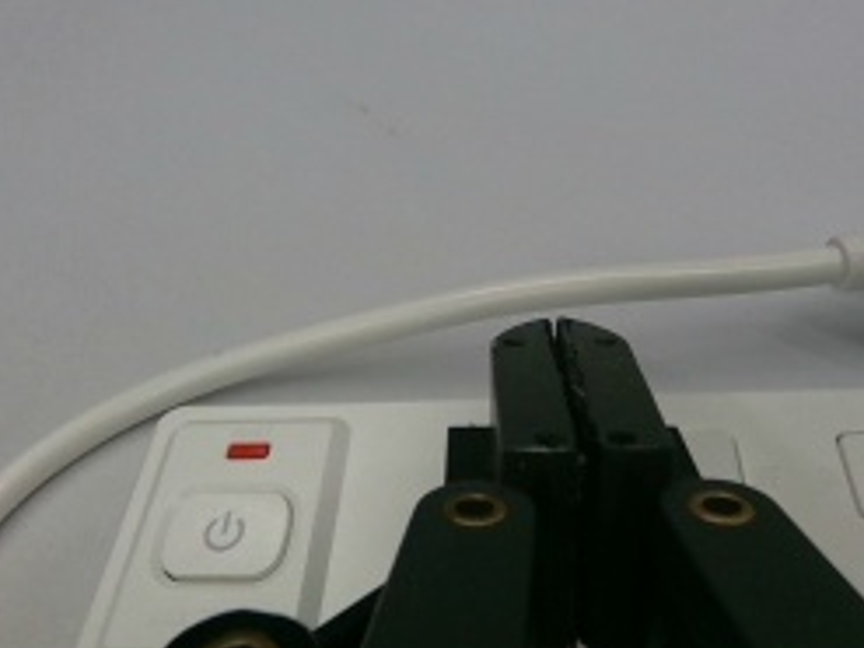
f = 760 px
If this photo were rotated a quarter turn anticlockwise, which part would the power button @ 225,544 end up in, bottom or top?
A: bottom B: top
A
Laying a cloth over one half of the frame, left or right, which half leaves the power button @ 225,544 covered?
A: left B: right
A
